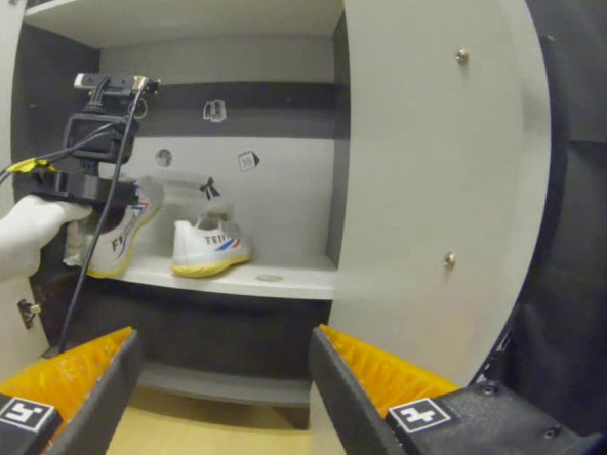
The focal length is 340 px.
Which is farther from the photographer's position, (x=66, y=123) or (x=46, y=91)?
(x=66, y=123)

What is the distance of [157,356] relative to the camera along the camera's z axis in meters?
0.481

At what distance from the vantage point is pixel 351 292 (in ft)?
1.046

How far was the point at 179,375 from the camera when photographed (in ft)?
1.460

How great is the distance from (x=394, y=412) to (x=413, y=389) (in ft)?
0.078

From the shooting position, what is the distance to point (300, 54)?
0.553 meters

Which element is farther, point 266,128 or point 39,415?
point 266,128

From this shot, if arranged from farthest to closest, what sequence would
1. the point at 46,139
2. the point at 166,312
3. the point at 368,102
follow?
the point at 166,312 > the point at 46,139 > the point at 368,102

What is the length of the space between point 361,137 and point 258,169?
0.347 meters

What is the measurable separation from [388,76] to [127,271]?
0.408 m

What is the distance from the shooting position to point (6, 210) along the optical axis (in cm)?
32.8

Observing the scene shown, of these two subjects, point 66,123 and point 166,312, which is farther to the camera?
point 166,312

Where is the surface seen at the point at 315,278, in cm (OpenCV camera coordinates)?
(1.8, 7.9, 45.0)

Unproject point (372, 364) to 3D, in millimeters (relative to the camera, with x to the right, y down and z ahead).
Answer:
(31, 62, 121)

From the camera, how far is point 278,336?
1.948 ft

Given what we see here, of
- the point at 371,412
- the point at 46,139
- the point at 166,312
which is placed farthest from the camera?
the point at 166,312

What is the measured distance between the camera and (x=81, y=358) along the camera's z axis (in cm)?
10.0

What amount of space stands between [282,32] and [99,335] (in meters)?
0.742

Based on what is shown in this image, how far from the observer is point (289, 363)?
51.7 centimetres

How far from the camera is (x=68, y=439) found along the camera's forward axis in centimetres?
5.3

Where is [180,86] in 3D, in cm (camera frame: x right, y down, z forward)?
(-23.0, -31.8, 56.1)

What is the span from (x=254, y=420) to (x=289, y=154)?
56.7 centimetres

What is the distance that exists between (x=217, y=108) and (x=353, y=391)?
60.4 centimetres
